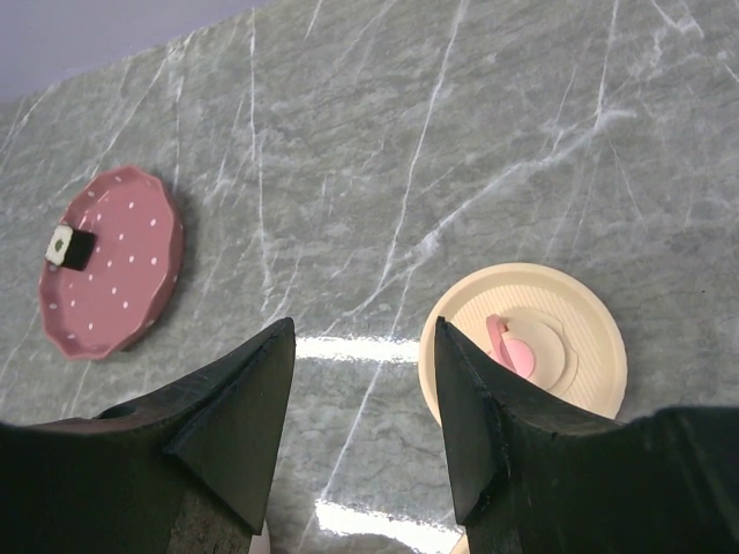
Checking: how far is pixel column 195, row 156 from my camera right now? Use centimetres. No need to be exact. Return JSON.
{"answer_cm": 45}
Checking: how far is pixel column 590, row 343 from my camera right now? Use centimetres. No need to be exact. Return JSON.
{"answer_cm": 25}
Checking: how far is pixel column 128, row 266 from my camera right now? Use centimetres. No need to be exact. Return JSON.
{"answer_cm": 44}
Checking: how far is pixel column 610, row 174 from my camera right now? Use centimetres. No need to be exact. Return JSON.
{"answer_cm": 28}
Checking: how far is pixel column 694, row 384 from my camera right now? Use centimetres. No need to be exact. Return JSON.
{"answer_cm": 23}
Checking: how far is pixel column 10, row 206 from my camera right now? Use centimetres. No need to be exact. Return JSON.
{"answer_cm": 59}
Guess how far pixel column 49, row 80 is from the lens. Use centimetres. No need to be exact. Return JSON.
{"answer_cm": 61}
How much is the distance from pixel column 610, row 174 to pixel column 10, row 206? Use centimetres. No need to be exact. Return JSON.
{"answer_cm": 70}
